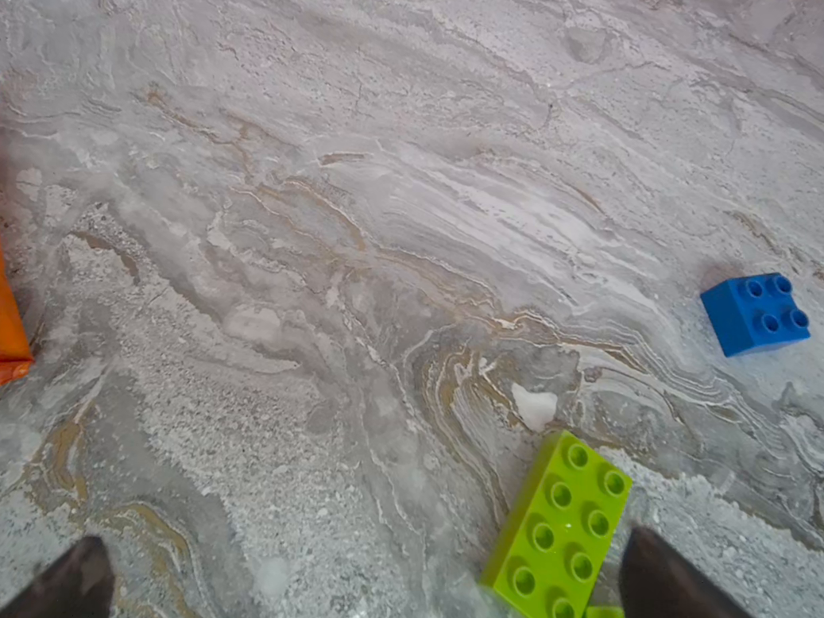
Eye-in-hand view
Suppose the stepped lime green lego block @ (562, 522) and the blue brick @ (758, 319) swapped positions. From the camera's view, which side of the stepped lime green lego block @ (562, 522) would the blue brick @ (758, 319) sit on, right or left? left
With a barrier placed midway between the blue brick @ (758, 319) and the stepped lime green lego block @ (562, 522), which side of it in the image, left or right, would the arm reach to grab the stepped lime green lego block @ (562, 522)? left
